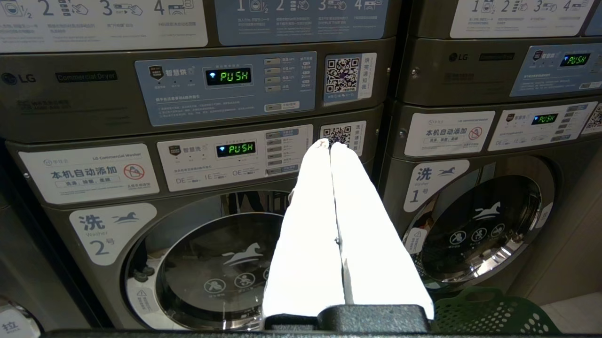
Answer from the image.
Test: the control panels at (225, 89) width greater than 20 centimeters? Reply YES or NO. NO
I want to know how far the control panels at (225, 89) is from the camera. 49.8 centimeters
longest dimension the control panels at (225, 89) 27.9 centimeters
